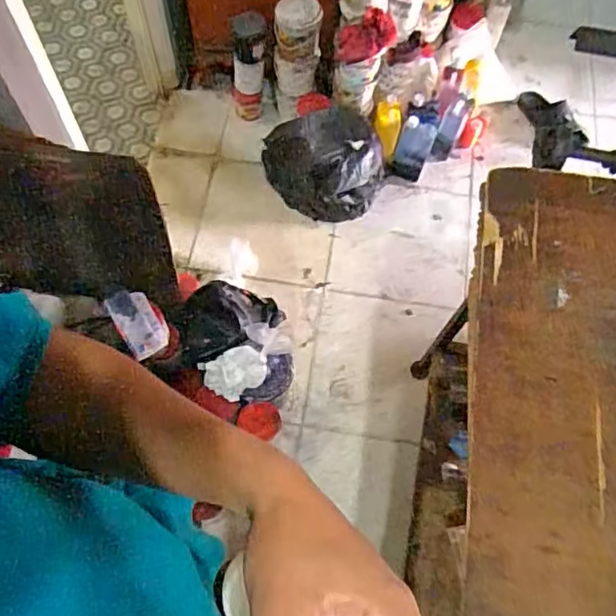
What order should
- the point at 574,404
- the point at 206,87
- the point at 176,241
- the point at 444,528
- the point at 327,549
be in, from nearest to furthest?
1. the point at 327,549
2. the point at 574,404
3. the point at 444,528
4. the point at 176,241
5. the point at 206,87

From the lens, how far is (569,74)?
1.97 meters

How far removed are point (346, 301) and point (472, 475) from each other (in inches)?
38.75

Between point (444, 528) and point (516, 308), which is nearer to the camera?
point (516, 308)

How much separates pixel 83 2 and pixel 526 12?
1737 mm

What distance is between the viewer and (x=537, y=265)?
80.7cm

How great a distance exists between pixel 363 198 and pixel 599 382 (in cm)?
102.5

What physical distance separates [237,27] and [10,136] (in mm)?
902

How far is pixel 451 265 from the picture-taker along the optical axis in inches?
66.86

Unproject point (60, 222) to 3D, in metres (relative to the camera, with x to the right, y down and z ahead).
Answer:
(-0.513, -0.177, 1.178)

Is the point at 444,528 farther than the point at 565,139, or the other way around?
the point at 444,528

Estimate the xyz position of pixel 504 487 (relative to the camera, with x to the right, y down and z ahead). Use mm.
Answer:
(235, 214, 683)

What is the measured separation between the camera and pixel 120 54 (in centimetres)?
199.0

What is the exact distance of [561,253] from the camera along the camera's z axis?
32.22 inches

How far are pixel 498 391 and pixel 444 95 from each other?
47.63 inches

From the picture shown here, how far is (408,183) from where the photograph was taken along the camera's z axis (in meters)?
1.83

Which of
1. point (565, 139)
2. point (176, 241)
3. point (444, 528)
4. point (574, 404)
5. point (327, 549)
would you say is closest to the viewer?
point (327, 549)

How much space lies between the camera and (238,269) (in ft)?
5.39

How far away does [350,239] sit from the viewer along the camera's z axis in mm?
1714

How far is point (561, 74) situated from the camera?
1.97 m

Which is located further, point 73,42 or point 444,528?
point 73,42

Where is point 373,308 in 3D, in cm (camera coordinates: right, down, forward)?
(18.5, 0.2, 163.9)

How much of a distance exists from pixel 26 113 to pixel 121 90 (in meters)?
1.05
